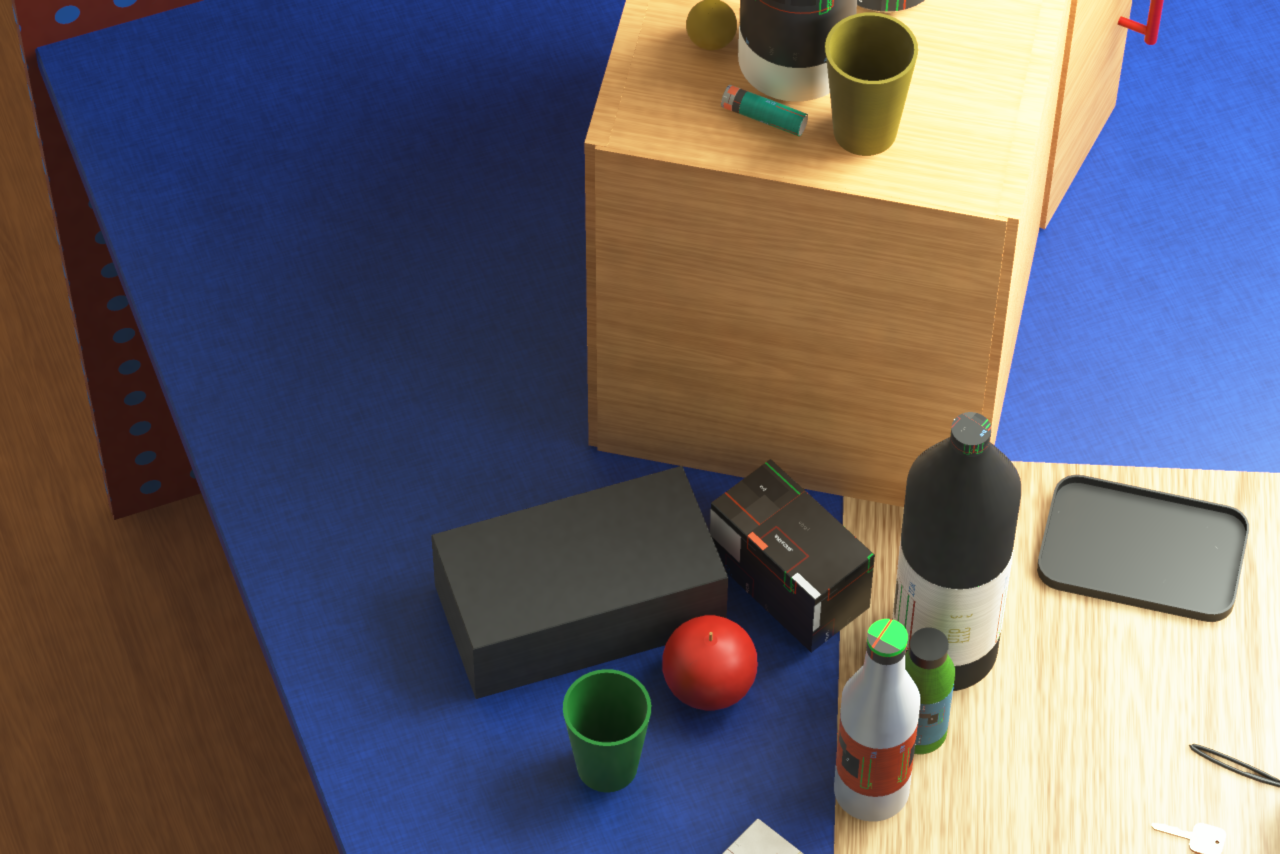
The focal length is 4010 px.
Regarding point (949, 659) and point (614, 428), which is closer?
point (949, 659)

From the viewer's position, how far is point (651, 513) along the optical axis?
10.600 ft

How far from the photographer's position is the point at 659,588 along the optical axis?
3191 mm

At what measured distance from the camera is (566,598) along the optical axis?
10.449 feet

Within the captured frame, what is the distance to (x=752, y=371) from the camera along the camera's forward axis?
3.215 m

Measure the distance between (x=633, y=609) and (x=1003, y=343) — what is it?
1.188ft

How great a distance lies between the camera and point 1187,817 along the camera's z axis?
10.376ft

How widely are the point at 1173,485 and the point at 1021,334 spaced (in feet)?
0.641

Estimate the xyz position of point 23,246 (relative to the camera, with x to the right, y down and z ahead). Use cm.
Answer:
(-68.3, -20.0, 444.4)

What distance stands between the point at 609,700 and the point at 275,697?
102.4cm

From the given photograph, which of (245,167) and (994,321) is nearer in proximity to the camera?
(994,321)

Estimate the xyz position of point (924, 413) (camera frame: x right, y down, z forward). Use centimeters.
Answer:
(22.8, -1.1, 321.1)

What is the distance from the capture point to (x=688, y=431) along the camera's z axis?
330.5cm

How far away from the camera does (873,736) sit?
10.008 feet

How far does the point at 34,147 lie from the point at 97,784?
0.831 m

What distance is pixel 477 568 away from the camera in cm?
320.1

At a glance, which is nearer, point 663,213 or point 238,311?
point 663,213
